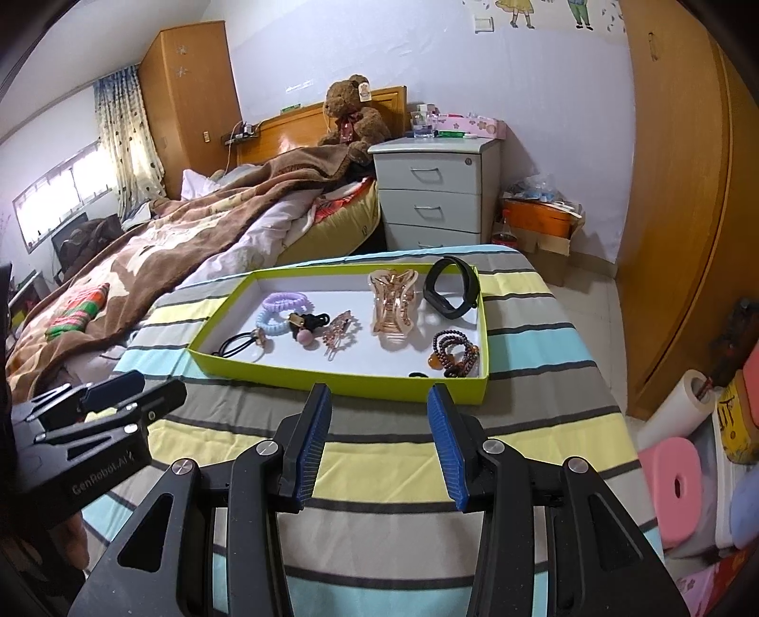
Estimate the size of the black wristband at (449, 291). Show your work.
True span ≈ 5.3 cm
Edge pixels: (434, 308), (471, 268)
Span in pixels = √((471 - 434)² + (308 - 268)²) = 54 px
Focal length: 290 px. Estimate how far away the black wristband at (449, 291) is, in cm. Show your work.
Depth = focal length × true span / span in pixels = 290 × 5.3 / 54 = 28.5 cm
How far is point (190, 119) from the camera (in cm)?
141.2
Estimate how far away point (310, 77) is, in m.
1.280
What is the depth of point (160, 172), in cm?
183.0
